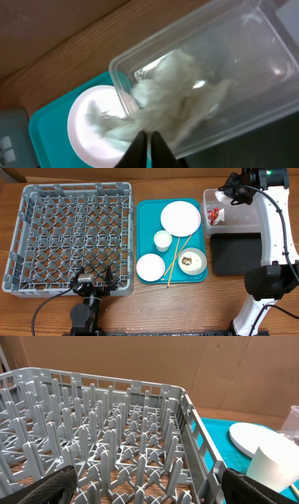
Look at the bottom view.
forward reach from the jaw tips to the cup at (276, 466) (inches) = 4.5
